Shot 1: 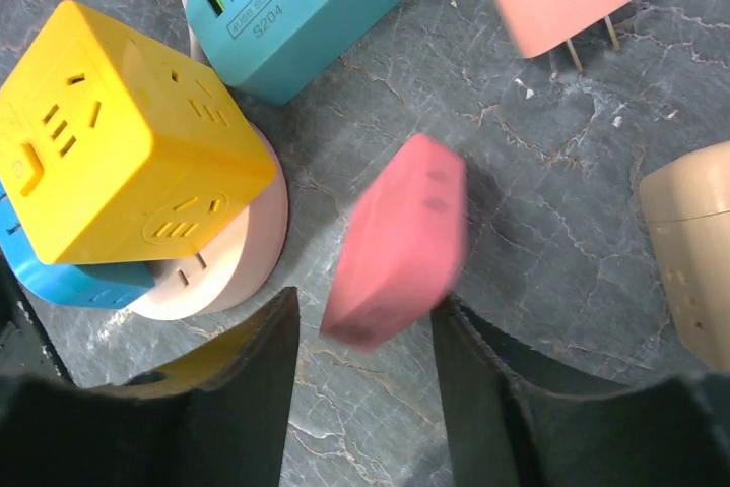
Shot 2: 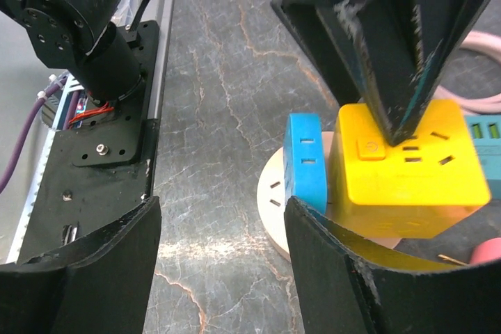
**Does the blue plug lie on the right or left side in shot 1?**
left

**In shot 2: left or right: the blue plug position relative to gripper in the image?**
right

